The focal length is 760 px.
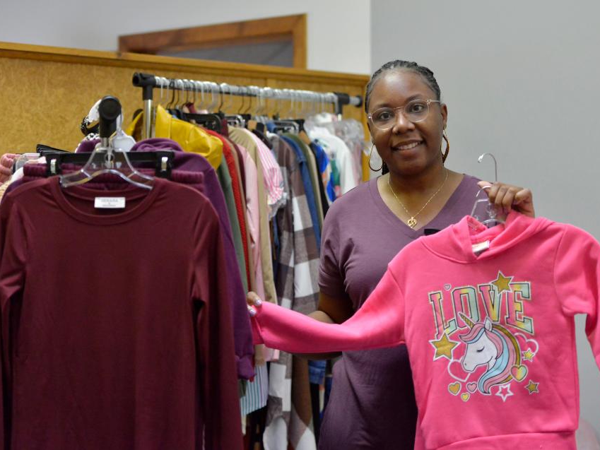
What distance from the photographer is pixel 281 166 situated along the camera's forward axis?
8.73 ft

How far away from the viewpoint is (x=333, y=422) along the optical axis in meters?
1.61

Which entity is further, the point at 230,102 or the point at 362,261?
the point at 230,102

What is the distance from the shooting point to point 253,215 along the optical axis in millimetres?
2436

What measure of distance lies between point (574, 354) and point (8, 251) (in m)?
1.06

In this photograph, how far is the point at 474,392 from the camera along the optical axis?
1.40 meters

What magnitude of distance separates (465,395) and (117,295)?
674mm

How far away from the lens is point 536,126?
2.35 meters

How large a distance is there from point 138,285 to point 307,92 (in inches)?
68.2

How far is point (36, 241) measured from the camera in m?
1.41

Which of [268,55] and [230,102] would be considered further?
[268,55]

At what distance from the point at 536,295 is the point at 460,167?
54.9 inches

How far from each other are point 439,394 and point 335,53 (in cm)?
270

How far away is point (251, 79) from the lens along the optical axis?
3.15 metres

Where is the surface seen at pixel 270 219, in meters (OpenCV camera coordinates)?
(-0.10, -0.02, 2.56)

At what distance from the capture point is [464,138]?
2.68m

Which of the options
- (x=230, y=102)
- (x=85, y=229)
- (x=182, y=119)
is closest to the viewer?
(x=85, y=229)

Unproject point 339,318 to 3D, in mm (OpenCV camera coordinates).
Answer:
(88, 208, 1680)

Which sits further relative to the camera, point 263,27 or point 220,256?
point 263,27

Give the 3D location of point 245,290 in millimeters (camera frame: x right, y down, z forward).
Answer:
(-168, 203, 2335)

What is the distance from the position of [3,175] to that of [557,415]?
151 centimetres

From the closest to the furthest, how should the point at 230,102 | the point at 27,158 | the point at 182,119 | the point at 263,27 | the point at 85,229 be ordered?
the point at 85,229 → the point at 27,158 → the point at 182,119 → the point at 230,102 → the point at 263,27

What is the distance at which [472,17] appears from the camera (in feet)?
8.81
